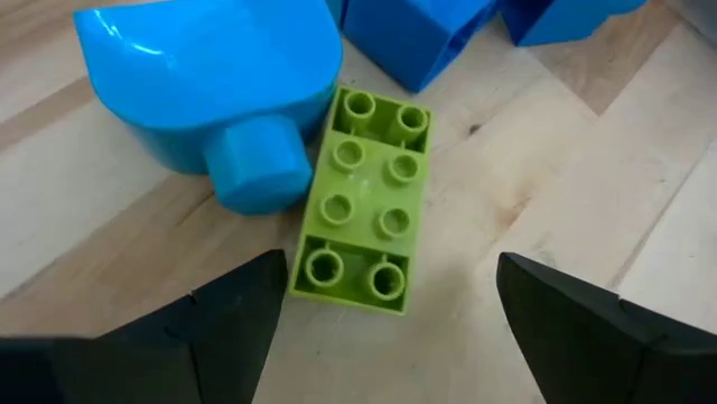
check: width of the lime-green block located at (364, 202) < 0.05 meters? yes
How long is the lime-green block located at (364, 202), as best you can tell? 0.061 meters
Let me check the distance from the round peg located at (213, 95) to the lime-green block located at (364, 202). 0.047 meters
